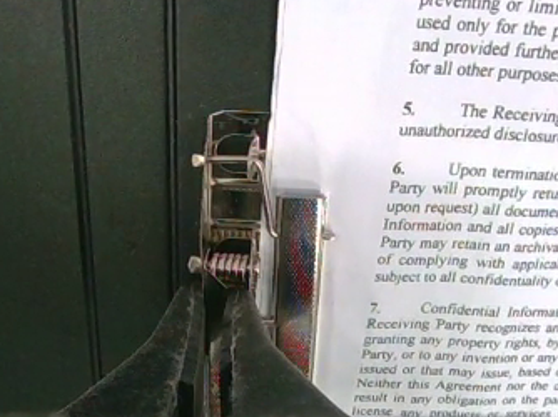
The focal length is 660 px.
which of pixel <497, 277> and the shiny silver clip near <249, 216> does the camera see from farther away Pixel <497, 277>.
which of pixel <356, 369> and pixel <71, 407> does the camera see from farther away Pixel <356, 369>.
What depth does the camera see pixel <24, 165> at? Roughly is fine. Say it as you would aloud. One hundred forty-eight millimetres.
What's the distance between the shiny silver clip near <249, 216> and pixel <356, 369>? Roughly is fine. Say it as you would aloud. Fifty-three millimetres.
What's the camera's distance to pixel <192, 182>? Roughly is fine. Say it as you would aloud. One hundred fifty-one millimetres.
